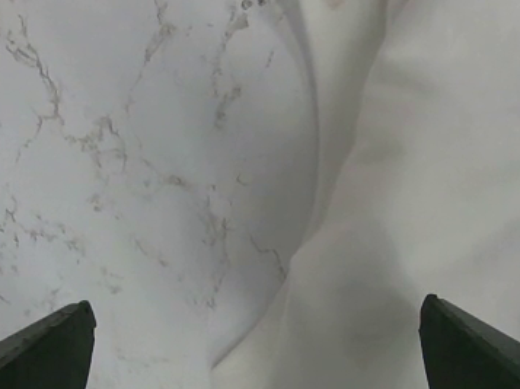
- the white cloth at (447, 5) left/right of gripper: Right.
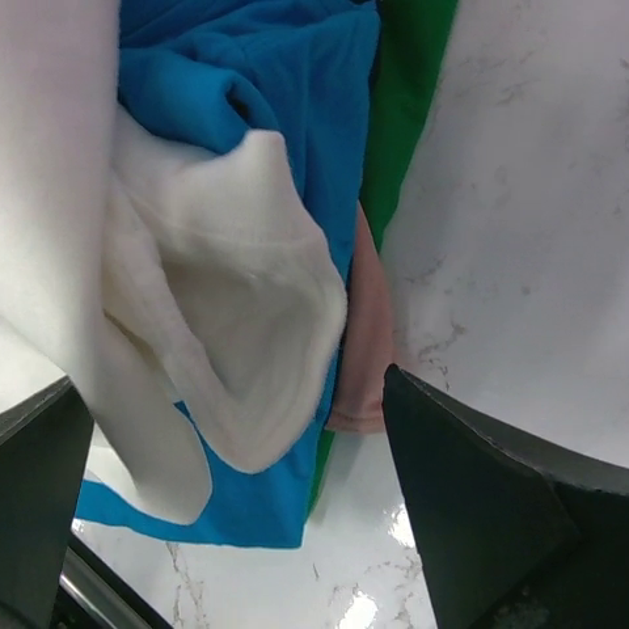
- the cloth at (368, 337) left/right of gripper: Right.
